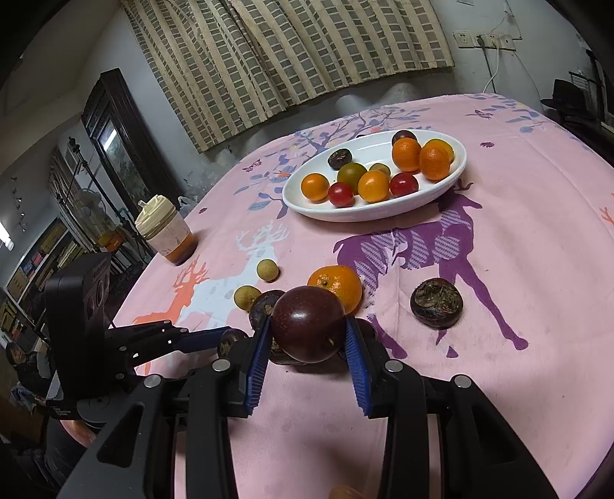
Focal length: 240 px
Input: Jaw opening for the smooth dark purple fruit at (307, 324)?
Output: 4 cm.
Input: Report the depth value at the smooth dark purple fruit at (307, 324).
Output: 11 cm.
